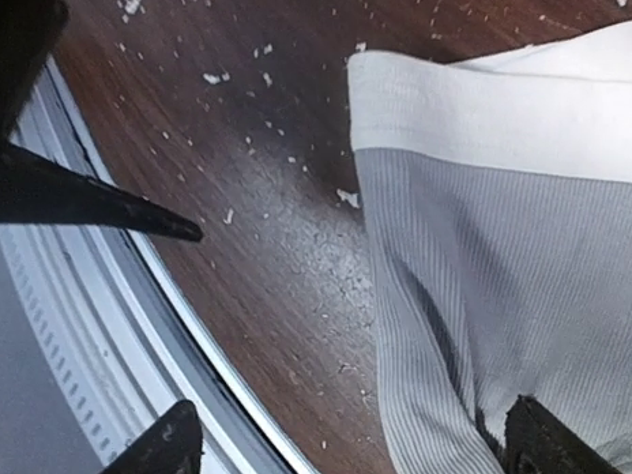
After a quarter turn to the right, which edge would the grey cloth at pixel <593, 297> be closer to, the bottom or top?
Bottom
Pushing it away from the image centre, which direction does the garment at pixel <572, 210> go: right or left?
Right
